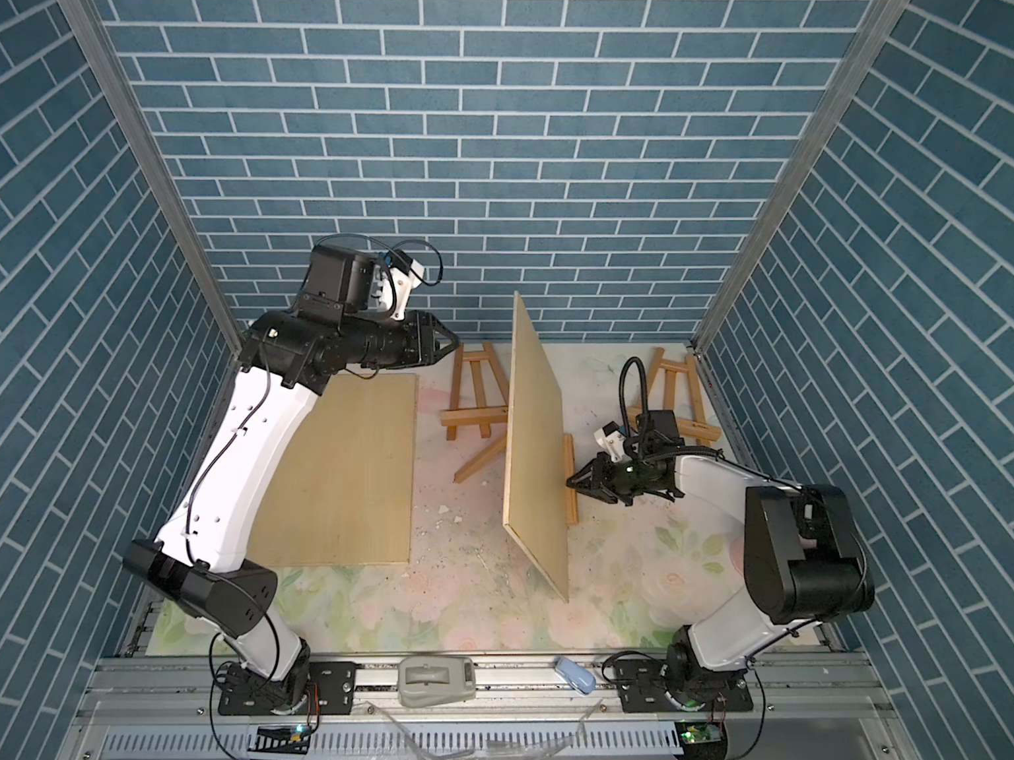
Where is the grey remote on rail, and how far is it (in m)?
(422, 679), 0.731 m
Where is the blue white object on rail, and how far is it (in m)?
(580, 678), 0.747 m
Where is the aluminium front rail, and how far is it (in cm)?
(523, 716), 73.6 cm
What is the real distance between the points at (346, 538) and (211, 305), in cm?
65.0
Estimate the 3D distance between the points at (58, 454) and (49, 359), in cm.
13.5
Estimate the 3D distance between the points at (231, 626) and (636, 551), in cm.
71.5
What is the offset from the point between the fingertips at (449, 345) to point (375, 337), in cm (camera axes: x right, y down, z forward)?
-8.5, 0.1, -11.6
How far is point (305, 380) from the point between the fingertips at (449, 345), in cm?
26.1
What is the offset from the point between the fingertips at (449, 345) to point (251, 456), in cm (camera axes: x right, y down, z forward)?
-17.6, 11.9, -24.2
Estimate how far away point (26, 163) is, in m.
0.644
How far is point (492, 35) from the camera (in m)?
0.755
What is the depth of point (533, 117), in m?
0.849
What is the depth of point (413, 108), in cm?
83.9
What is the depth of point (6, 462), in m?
0.614
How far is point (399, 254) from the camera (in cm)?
61.2
